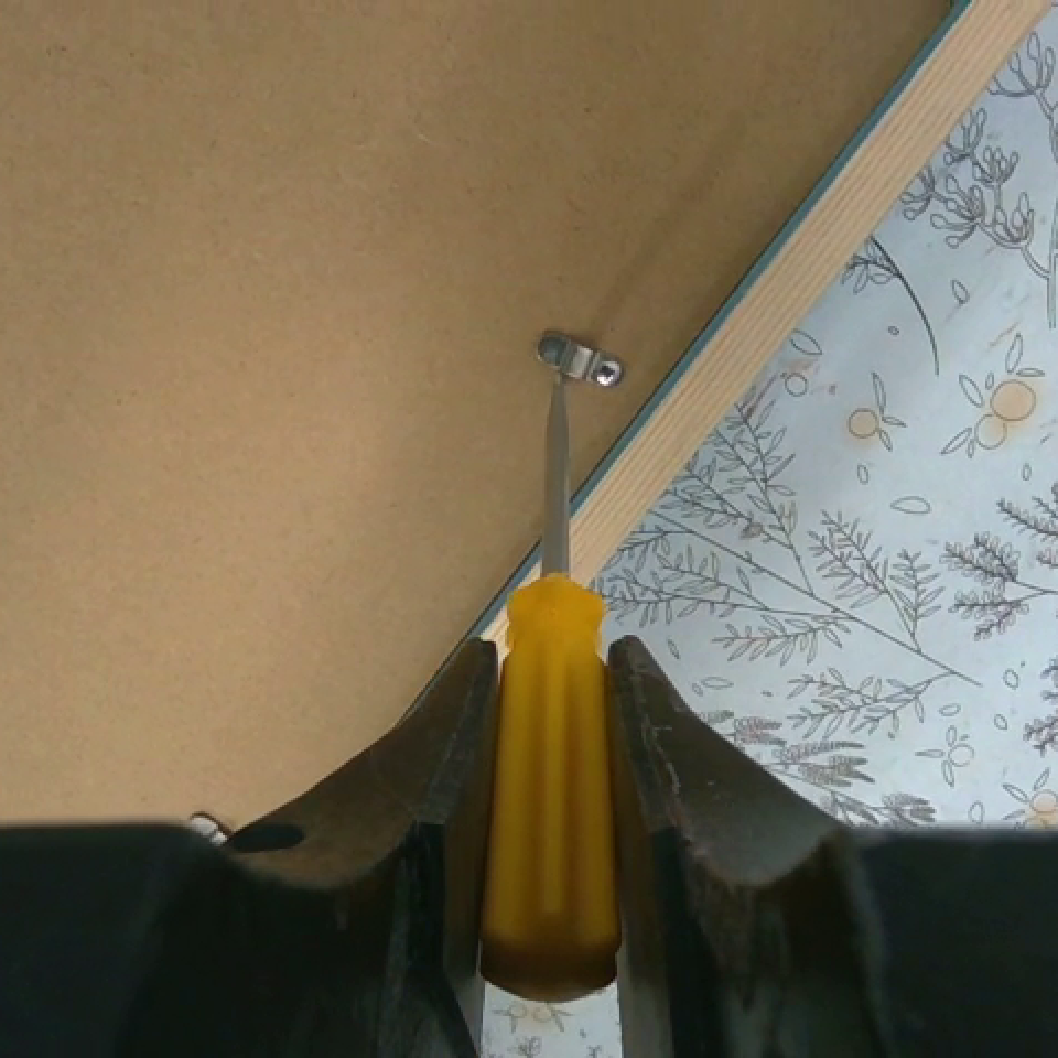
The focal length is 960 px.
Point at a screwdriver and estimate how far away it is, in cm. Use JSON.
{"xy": [552, 909], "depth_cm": 9.6}
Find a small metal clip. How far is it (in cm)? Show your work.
Position in the image: (585, 364)
Opposite edges: (538, 343), (620, 381)
Size in the image = √((620 − 538)² + (381 − 343)²) = 90 px
Actual size ≈ 2.3 cm
Distance from the camera = focal length × actual size ÷ size in the image = 960 × 2.3 ÷ 90 = 24.5 cm
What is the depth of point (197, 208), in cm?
22.0
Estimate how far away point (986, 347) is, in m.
0.256
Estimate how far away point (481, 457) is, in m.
0.246
